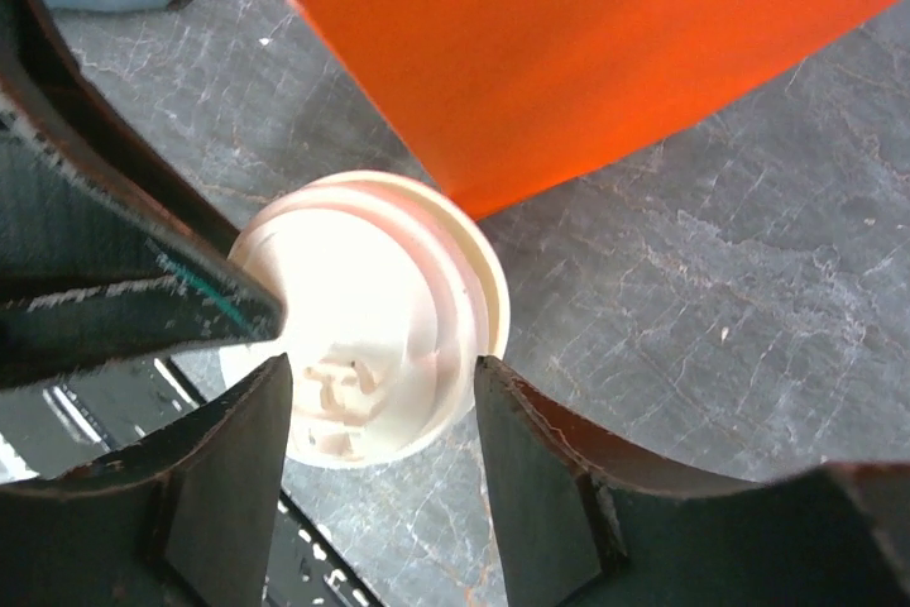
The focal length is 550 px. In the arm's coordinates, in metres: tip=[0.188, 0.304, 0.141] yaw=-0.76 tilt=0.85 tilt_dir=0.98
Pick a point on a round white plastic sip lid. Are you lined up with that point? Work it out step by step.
Round white plastic sip lid: at (373, 259)
Going straight down, the gripper lands at: (386, 363)
Offset right in the picture ≈ -0.003 m
Offset up in the picture ≈ 0.029 m
Picture right, in the arm's axes = (cos(yaw), sin(yaw)) = (cos(-0.76), sin(-0.76)) = (0.725, -0.689)
Picture up, in the arm's axes = (-sin(yaw), cos(yaw)) = (0.689, 0.725)
Move = offset right × picture right + offset up × picture up = -0.003 × (0.725, -0.689) + 0.029 × (0.689, 0.725) = (0.018, 0.023) m
Goal = tip + move = (0.188, 0.304) + (0.018, 0.023) = (0.206, 0.327) m
Length of the move = √(0.018² + 0.023²) = 0.029 m
Lined up (within 0.02 m)? 0.029 ≥ 0.02, so no
